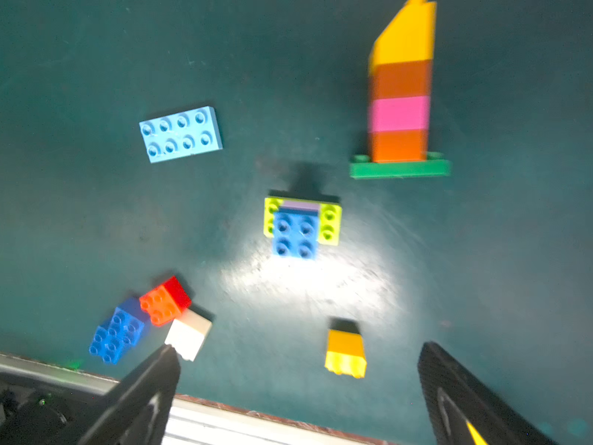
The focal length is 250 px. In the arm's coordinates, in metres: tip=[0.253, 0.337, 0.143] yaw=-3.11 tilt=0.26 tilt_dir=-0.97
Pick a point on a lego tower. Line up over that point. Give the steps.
Lego tower: at (400, 112)
Where the gripper would land: (312, 262)
Error right in the image ≈ 0.054 m
Error up in the image ≈ 0.096 m
Image right, in the arm's axes = (cos(yaw), sin(yaw)) = (cos(-3.11), sin(-3.11)) = (-1.000, -0.032)
Image up, in the arm's axes = (-sin(yaw), cos(yaw)) = (0.032, -1.000)
Move = error right · image right + error up · image up = 0.054 · (-1.000, -0.032) + 0.096 · (0.032, -1.000) = (-0.051, -0.098) m
New position = tip + move = (0.253, 0.337) + (-0.051, -0.098) = (0.202, 0.239) m
Distance to move = √((-0.051)² + (-0.098)²) = 0.110 m
Lined up before moving (within 0.02 m)? 0.110 ≥ 0.02, so no
